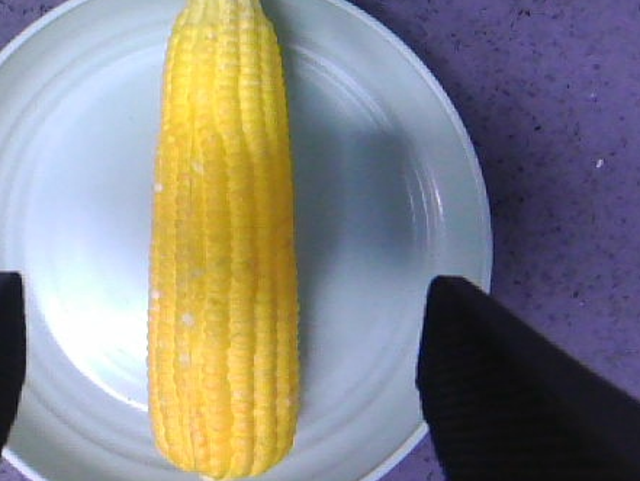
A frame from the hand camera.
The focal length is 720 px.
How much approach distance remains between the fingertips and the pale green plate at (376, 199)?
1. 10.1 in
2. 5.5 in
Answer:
2
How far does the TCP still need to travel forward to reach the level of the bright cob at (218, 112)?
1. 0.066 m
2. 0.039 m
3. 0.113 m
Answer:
3
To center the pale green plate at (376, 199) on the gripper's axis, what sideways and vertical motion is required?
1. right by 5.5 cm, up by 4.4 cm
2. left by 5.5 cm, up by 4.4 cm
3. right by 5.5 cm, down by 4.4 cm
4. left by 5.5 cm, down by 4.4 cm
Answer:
3
